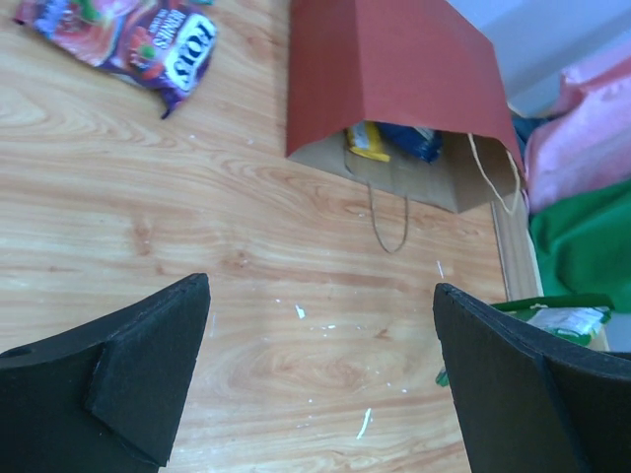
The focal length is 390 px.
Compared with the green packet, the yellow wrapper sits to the left in the photo.
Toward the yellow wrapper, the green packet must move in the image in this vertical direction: up.
